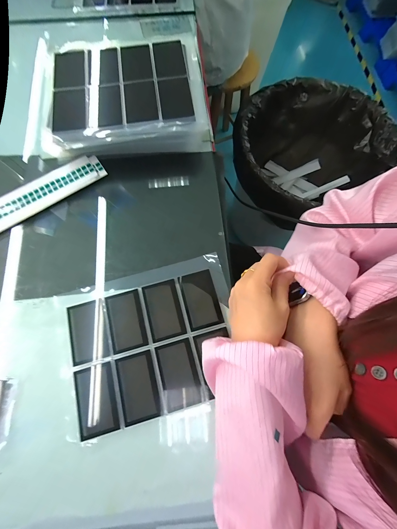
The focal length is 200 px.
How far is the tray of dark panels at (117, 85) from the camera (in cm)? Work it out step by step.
Edges: (43, 91), (205, 90)
True size ≈ 30.0 cm
Size in the image = √((205 - 43)² + (91 - 90)²) = 162 px
Depth = focal length · true size / size in the image = 200 · 30.0 / 162 = 37.0 cm
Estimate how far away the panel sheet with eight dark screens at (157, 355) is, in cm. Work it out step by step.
Edges: (73, 376), (227, 332)
True size ≈ 23.2 cm
Size in the image = √((227 - 73)² + (376 - 332)²) = 160 px
Depth = focal length · true size / size in the image = 200 · 23.2 / 160 = 29.0 cm
